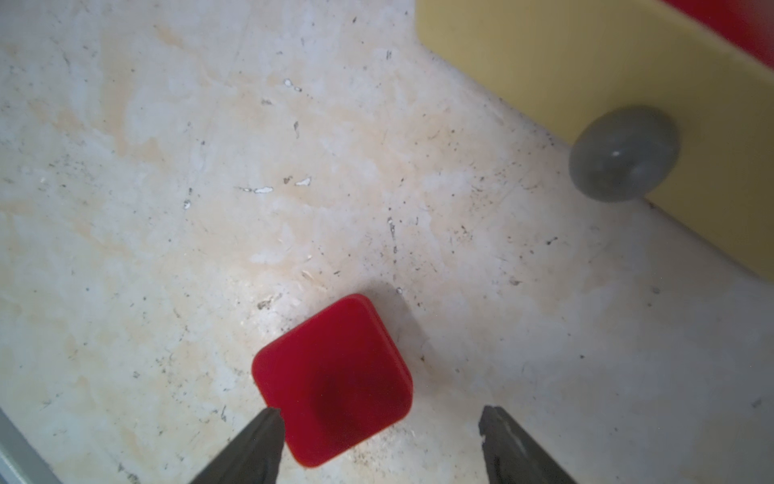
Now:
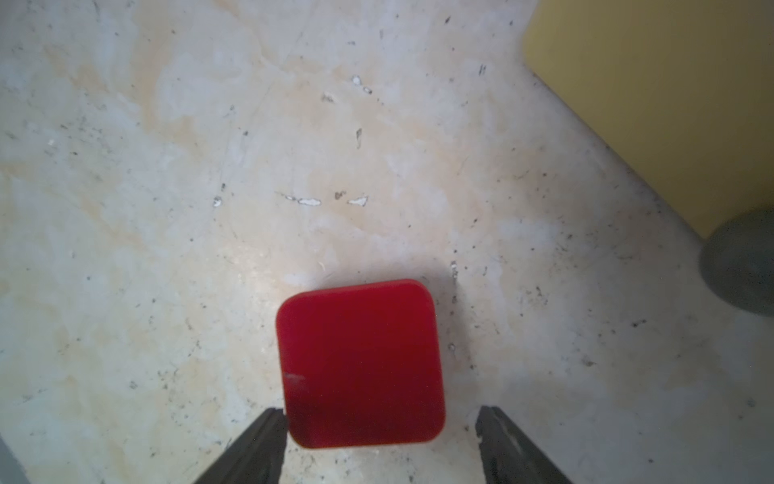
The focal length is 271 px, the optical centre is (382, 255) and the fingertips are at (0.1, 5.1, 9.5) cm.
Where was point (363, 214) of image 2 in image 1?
[309, 192]
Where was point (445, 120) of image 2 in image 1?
[365, 101]
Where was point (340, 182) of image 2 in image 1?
[287, 168]
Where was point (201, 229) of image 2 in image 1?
[177, 230]
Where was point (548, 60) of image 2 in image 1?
[434, 37]
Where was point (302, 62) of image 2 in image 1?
[241, 76]
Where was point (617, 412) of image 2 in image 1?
[547, 320]
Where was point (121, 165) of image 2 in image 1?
[103, 188]
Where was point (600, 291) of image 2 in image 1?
[514, 219]
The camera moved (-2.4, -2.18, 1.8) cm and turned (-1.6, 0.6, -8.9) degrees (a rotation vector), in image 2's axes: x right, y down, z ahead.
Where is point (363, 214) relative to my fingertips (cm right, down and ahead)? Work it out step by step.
Match in image 1: (309, 192)
Lens distortion: small
Without the rotation = (309, 192) rotated by (1.6, -0.6, 8.9) degrees = (317, 173)
Parallax in x = 317 − 363 = -46 px
Pixels from centre = 317 − 382 = -65 px
Depth = (focal length × move right − pixels from centre × move ahead) ÷ parallax = (271 × (-2.4) − (-65) × 1.8) ÷ (-46) = (-650.4 − (-117)) ÷ (-46) = -533.4 ÷ (-46) = 11.6 cm
Right of the camera ≈ -0.8 cm
Down from the camera ≈ -1.6 cm
Offset = (right, down, depth) − fingertips = (-0.8, -1.6, 11.6) − (0.1, 5.1, 9.5) = (-0.9, -6.7, 2.1) cm
If I closed now, would that point be between the fingertips? no
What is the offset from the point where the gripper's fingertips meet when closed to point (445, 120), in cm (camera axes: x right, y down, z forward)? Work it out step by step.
Match in image 1: (365, 101)
Lens distortion: small
Without the rotation = (365, 101) rotated by (1.6, -0.6, 8.9) degrees = (387, 90)
Parallax in x = 387 − 445 = -58 px
Pixels from centre = 387 − 382 = 5 px
Depth = (focal length × move right − pixels from centre × move ahead) ÷ parallax = (271 × (-2.4) − 5 × 1.8) ÷ (-58) = (-650.4 − 9) ÷ (-58) = -659.4 ÷ (-58) = 11.4 cm
Right of the camera ≈ 2.7 cm
Down from the camera ≈ -5.3 cm
Offset = (right, down, depth) − fingertips = (2.7, -5.3, 11.4) − (0.1, 5.1, 9.5) = (2.6, -10.4, 1.9) cm
If I closed now, would that point be between the fingertips? no
